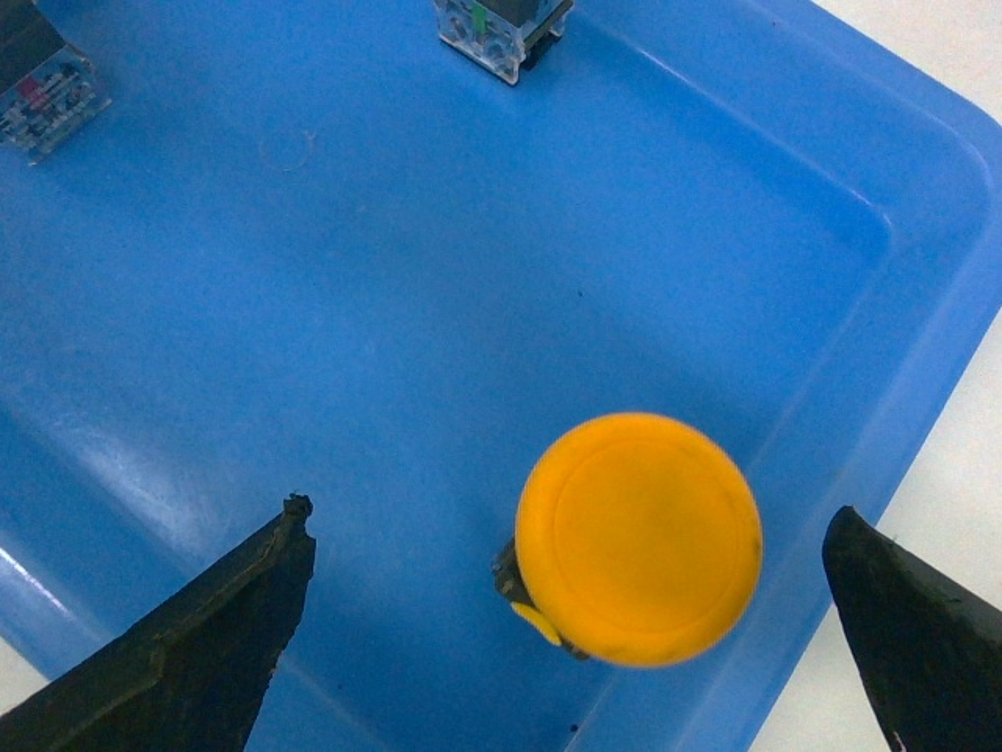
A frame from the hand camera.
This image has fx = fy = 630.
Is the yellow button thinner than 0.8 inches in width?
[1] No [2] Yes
[1] No
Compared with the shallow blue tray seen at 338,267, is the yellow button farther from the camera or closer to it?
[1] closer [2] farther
[1] closer
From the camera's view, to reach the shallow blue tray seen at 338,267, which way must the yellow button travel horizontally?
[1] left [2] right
[1] left
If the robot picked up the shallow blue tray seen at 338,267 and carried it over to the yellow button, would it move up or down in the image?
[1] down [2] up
[1] down
